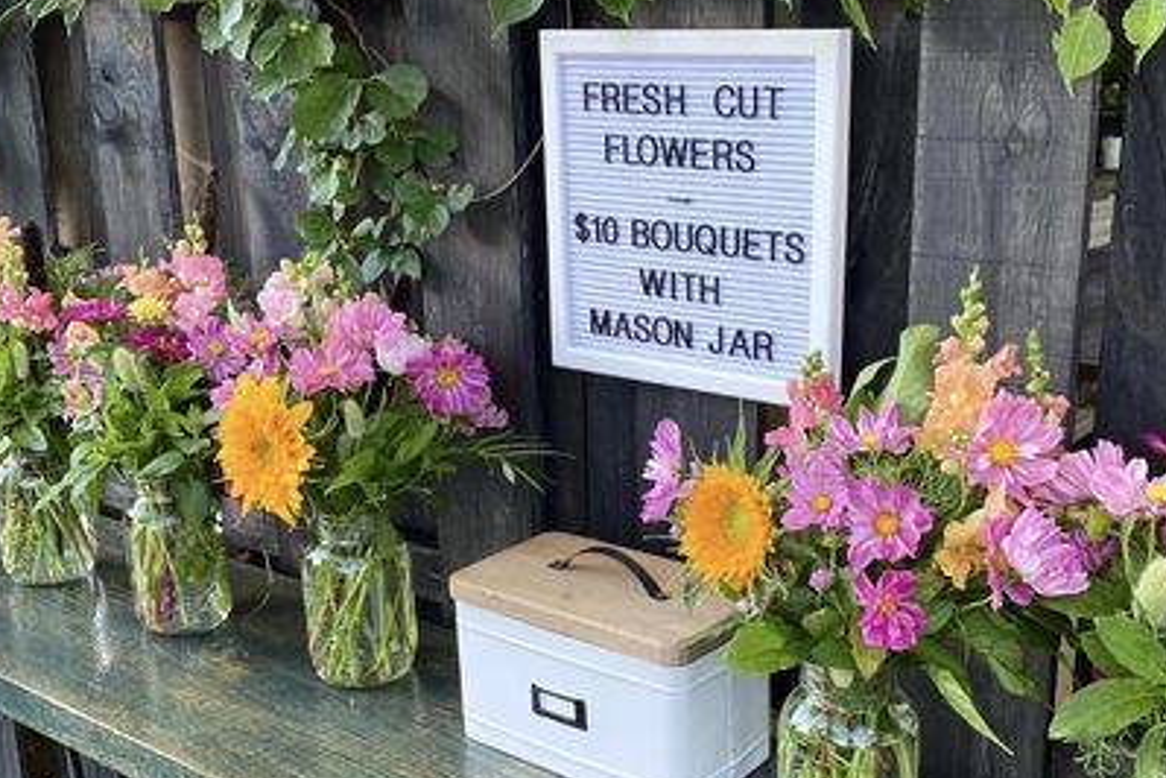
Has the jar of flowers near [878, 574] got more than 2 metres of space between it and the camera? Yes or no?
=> no
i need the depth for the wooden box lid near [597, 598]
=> The depth is 1.42 metres.
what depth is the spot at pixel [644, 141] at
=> About 1.46 metres from the camera.
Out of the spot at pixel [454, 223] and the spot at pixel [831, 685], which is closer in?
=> It looks like the spot at pixel [831, 685] is nearer.
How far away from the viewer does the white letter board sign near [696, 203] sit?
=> 1.45 metres.
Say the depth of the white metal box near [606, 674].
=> Close to 1.40 metres.
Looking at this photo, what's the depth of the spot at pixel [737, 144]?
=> 1.41 metres, roughly.
